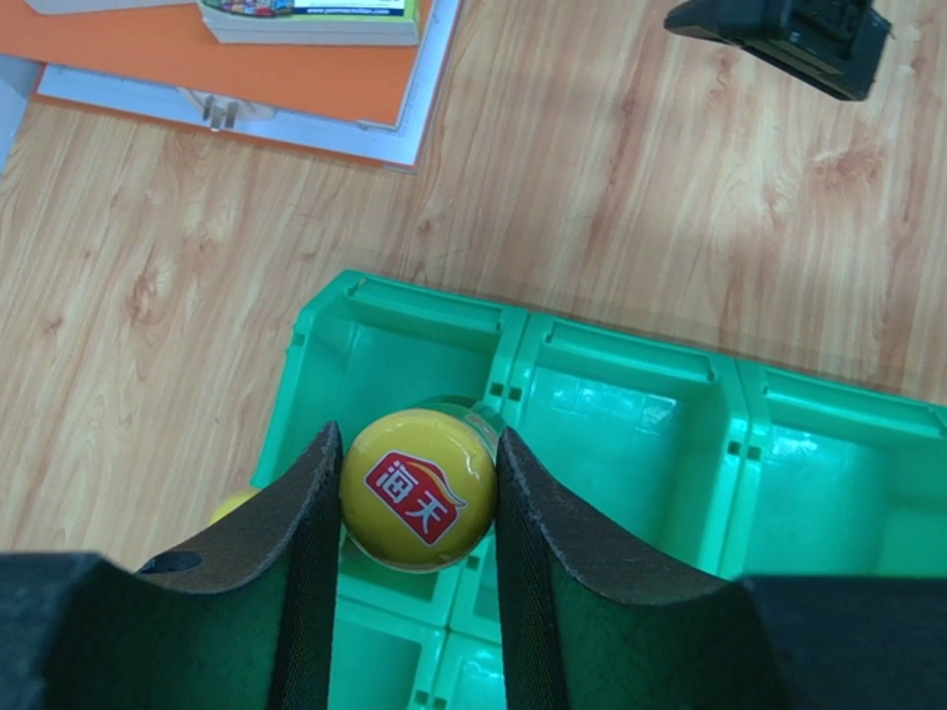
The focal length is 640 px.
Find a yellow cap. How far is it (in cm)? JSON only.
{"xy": [419, 472], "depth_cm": 12.7}
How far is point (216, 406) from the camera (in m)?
0.438
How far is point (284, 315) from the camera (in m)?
0.442
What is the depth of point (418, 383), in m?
0.421
